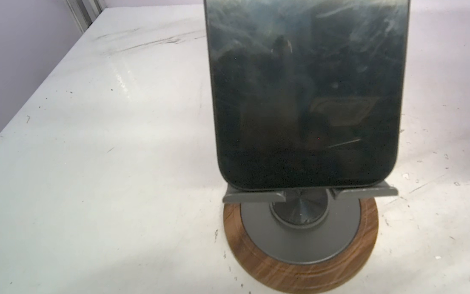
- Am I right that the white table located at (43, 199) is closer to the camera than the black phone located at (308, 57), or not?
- no
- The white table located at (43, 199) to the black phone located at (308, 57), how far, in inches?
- 8.1 in
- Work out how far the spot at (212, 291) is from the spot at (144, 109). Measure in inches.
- 6.5 in
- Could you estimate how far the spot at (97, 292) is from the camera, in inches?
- 6.5 in
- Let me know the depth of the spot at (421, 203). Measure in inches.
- 6.6 in
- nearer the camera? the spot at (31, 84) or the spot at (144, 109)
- the spot at (144, 109)
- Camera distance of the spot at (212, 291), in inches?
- 6.1 in
